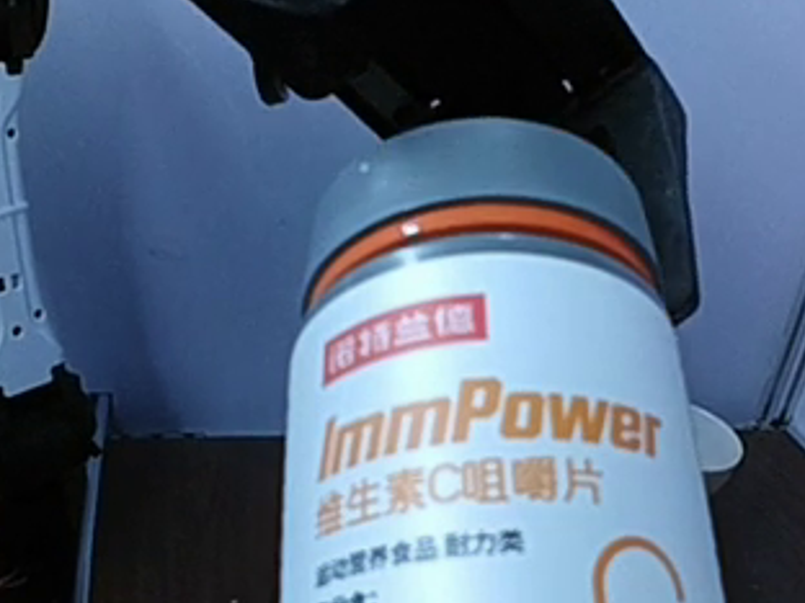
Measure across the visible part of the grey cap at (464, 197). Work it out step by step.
Actual size ≈ 4.2 cm
Endpoints: (319, 210), (633, 184)
Size in pixels = √((633 - 319)² + (210 - 184)²) = 315 px
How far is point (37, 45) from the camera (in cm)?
40.7
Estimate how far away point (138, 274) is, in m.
0.688
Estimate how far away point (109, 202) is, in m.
0.647
